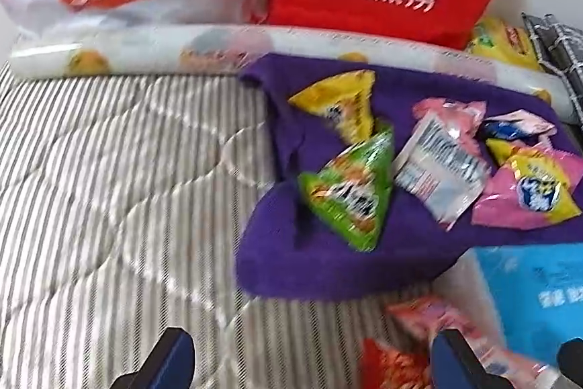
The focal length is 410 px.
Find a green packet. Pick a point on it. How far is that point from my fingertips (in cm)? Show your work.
Where the fingertips would meet: at (311, 336), depth ≈ 13.1 cm
Green packet: at (347, 193), depth ≈ 27.5 cm
Forward = object depth - fingertip depth = 27.5 - 13.1 = 14.4 cm
Right of the fingertips ≈ 2.3 cm
Down from the fingertips ≈ -5.8 cm
Distance = √(forward² + right² + down²) = √(14.4² + 2.3² + (-5.8)²) = 15.7 cm
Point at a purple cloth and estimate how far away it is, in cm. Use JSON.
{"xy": [287, 254], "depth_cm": 23.7}
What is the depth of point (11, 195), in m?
0.256
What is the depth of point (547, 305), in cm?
22.6
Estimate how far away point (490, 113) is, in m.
0.410
